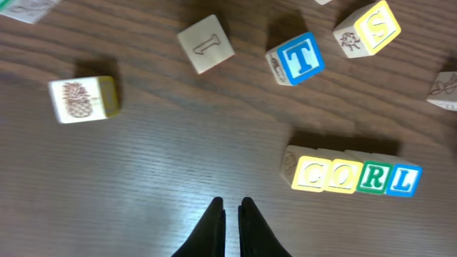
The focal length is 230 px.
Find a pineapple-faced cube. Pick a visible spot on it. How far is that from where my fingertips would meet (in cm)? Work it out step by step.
Where the fingertips would meet: pixel (227, 211), depth ≈ 9.5 cm
Pineapple-faced cube: pixel (83, 96), depth ≈ 15.7 cm
Forward = object depth - fingertip depth = 15.7 - 9.5 = 6.2 cm
Right of the fingertips ≈ -9.9 cm
Down from the fingertips ≈ -5.6 cm
Straight-line distance = √(forward² + right² + down²) = √(6.2² + (-9.9)² + (-5.6)²) = 13.0 cm
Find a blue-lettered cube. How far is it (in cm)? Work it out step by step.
Position in the image: (294, 58)
Edges: (286, 41), (305, 79)
Span in the image = √((305 - 286)² + (79 - 41)²) = 42 px
Real span ≈ 3.1 cm
Depth = focal length · real span / span in the image = 230 · 3.1 / 42 = 17.0 cm
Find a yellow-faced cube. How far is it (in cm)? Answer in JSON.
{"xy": [370, 28], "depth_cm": 17.4}
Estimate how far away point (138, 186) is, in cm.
20.8
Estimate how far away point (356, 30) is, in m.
0.173
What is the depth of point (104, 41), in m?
0.179
